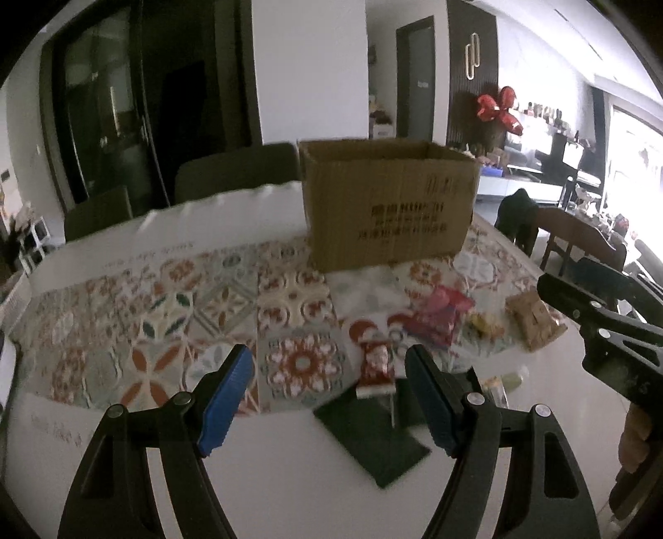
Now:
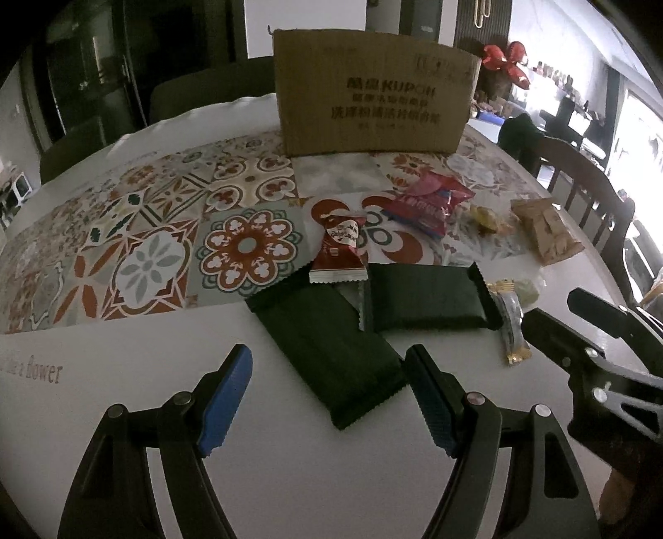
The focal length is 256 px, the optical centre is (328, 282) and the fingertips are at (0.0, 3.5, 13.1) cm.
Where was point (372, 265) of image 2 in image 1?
[399, 380]
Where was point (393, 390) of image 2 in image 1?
[415, 463]
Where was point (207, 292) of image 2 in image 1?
[277, 401]
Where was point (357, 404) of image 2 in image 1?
[393, 473]
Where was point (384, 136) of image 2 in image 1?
[401, 249]
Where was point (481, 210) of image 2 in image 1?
[480, 317]
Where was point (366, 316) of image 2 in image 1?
[396, 418]
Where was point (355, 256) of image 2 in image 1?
[387, 377]
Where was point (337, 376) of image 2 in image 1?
[379, 457]
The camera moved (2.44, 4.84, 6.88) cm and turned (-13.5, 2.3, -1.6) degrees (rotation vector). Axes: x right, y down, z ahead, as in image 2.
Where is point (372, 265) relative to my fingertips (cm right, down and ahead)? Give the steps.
In image 1: (399, 380)
Lens distortion: too large to triangulate
Depth by eye ≈ 16.2 cm
Right of the camera = (x - centre x) · depth / focal length = (372 - 328) · 16.2 / 256 = 2.8 cm
Down from the camera = (y - centre y) · depth / focal length = (265 - 282) · 16.2 / 256 = -1.1 cm
From the fingertips = (right, down, depth) - fingertips = (2.8, -1.1, 16.2) - (0.0, 3.5, 13.1) = (2.8, -4.6, 3.1) cm
Between the fingers? no
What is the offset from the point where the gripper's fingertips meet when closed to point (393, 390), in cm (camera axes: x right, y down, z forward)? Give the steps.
In image 1: (415, 463)
Lens distortion: too large to triangulate
Depth by eye ≈ 11.8 cm
Right of the camera ≈ 3.3 cm
Down from the camera ≈ 5.5 cm
From the fingertips = (right, down, depth) - fingertips = (3.3, 5.5, 11.8) - (0.0, 3.5, 13.1) = (3.3, 2.0, -1.3) cm
Between the fingers? maybe
